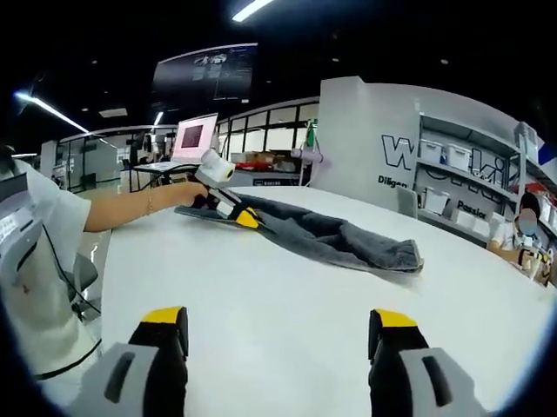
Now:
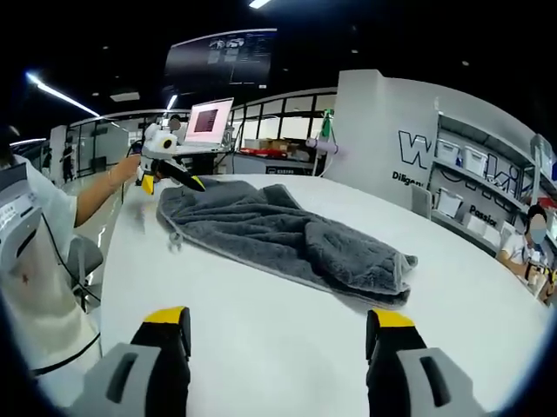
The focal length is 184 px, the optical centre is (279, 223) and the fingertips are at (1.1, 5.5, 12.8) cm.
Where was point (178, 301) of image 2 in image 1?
[177, 301]
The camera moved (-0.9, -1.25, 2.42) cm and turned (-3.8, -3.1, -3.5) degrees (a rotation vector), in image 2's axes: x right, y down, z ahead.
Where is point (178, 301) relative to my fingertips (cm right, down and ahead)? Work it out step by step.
Match in image 1: (177, 301)
Lens distortion: large, but it has little effect on this depth
Corrected for the turn = (177, 301) rotated by (3.8, 3.1, 3.5) degrees = (188, 279)
Shift in y = 279 - 301 = -22 px
Pixels from centre = 279 - 223 = 56 px
Depth = (focal length * move down - pixels from centre * move ahead) / shift = (184 * (-1.25) - 56 * 2.42) / (-22) = (-230 - 135.52) / (-22) = -365.52 / (-22) = 16.6 cm
Right of the camera ~ -10.9 cm
Down from the camera ~ 8.5 cm
Offset = (right, down, depth) - fingertips = (-10.9, 8.5, 16.6) - (1.1, 5.5, 12.8) = (-12.0, 3.0, 3.8) cm
Between the fingers? no
